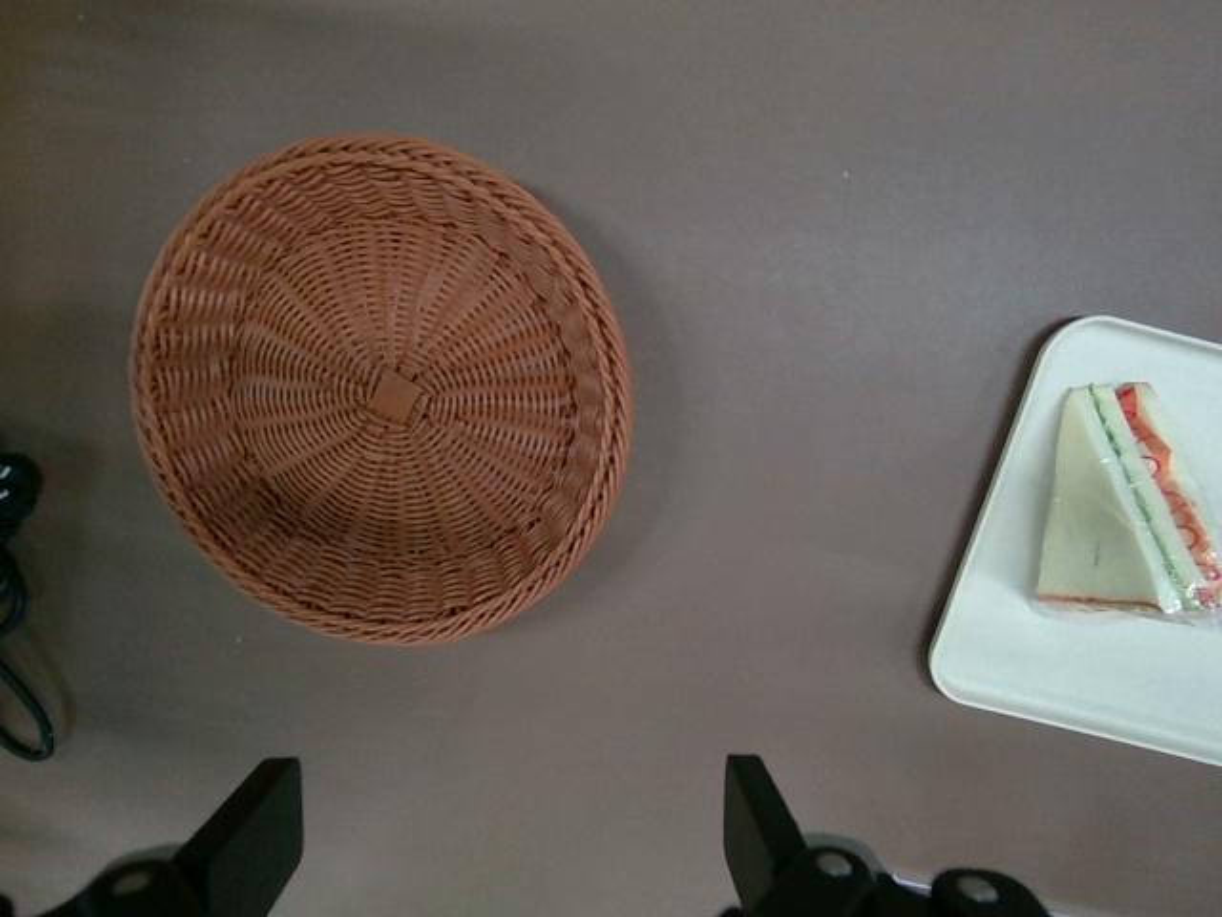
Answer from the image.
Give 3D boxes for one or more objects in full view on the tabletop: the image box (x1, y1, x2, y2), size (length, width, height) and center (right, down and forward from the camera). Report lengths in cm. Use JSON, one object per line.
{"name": "brown wicker basket", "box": [132, 136, 630, 644], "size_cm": [28.3, 27.8, 6.1], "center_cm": [-13.2, -3.5, 44.9]}

